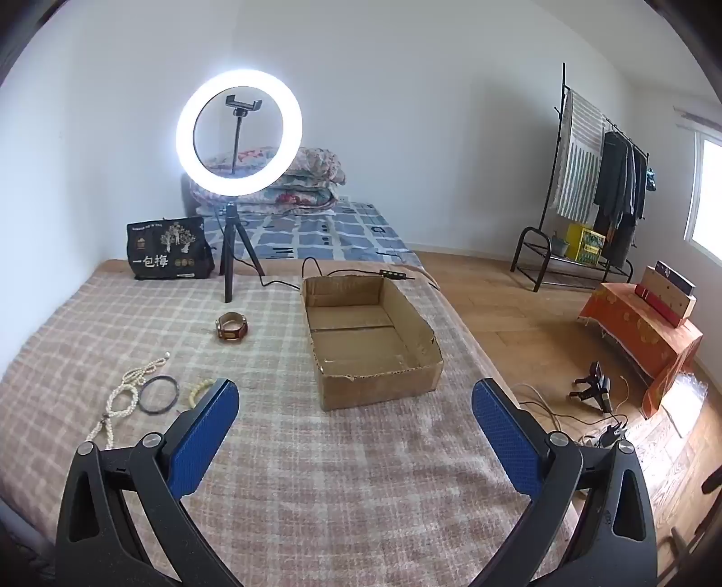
Relative to the dark bag at x=164, y=249, is the camera's pointing error a rightward one?
Yes.

To remove the watch from the shot by discarding one half, left or right, which half goes?
Left.

From the point of view of a person staring straight into this camera, is the dark bag at x=164, y=249 toward their left or right?
Right.

